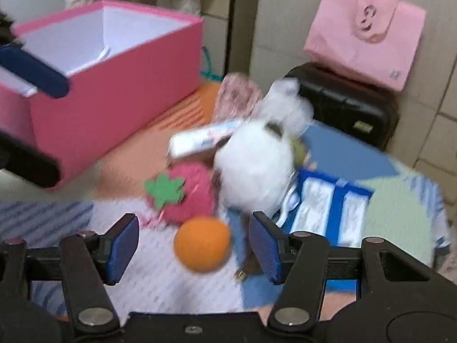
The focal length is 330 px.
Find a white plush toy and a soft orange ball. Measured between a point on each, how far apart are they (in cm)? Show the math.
White plush toy: pixel (253, 165), depth ≈ 27.1 cm
Soft orange ball: pixel (201, 244), depth ≈ 23.3 cm
Difference in the image plane ≈ 7.0 cm
Depth difference = 27.1 − 23.3 = 3.8 cm
Straight-line distance = √(difference in the image plane² + depth difference²) = √(7.0² + 3.8²) = 8.0 cm
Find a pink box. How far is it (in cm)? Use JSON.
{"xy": [129, 60], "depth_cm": 33.6}
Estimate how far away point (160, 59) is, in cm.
38.4
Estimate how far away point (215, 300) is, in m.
0.230
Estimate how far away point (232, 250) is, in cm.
26.9
